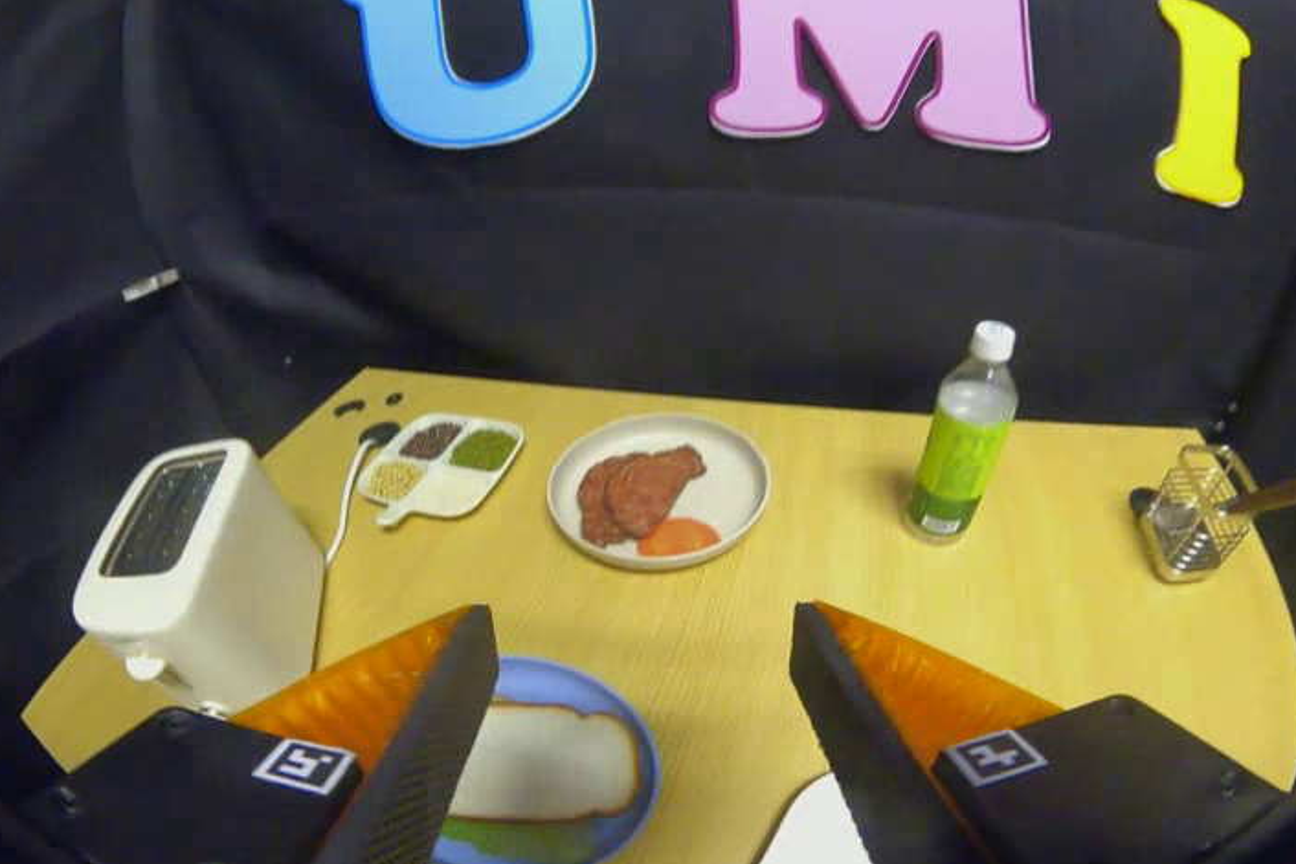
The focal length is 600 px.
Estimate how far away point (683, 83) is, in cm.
53.2
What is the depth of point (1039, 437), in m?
0.566
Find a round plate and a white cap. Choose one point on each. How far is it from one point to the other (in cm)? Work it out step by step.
Round plate: pixel (727, 494), depth ≈ 54.1 cm
White cap: pixel (995, 338), depth ≈ 35.8 cm
Offset in the image plane ≈ 22.1 cm
Depth offset = 54.1 − 35.8 = 18.3 cm
Straight-line distance = √(offset in the image plane² + depth offset²) = √(22.1² + 18.3²) = 28.7 cm
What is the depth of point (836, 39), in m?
0.471
